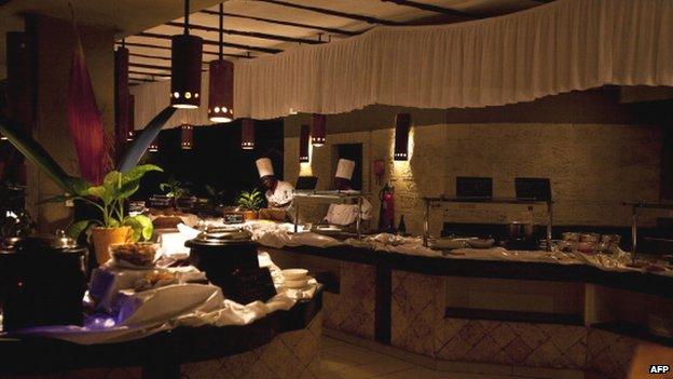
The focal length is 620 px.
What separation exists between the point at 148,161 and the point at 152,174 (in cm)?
97

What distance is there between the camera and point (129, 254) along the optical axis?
8.70 ft

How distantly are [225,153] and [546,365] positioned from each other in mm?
13618

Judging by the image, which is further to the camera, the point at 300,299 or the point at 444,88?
the point at 444,88

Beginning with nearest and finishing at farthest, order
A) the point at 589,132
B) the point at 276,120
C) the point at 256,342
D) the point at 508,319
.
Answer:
the point at 256,342 → the point at 508,319 → the point at 589,132 → the point at 276,120

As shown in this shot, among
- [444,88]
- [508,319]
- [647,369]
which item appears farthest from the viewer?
[444,88]

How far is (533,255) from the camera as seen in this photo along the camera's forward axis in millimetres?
4910

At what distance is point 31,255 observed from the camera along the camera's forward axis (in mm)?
2236

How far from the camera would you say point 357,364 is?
16.5ft

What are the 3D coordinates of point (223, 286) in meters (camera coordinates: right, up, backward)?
(-0.52, -0.45, -2.86)

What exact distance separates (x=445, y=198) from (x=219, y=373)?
8.94 ft

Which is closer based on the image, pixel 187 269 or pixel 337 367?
pixel 187 269

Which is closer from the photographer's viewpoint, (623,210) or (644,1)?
(644,1)

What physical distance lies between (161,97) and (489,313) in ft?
25.3

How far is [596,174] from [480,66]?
14.3 feet

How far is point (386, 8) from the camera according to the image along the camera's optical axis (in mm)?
7195

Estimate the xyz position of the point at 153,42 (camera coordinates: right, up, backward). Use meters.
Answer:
(-2.51, 2.02, -8.46)

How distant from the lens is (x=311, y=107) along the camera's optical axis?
22.5ft

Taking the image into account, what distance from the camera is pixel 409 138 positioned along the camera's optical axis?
9508 mm

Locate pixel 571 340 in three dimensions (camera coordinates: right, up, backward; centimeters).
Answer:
(182, -117, -477)

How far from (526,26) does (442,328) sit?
2617mm

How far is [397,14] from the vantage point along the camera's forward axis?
7.71m

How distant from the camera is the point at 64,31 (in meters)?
4.87
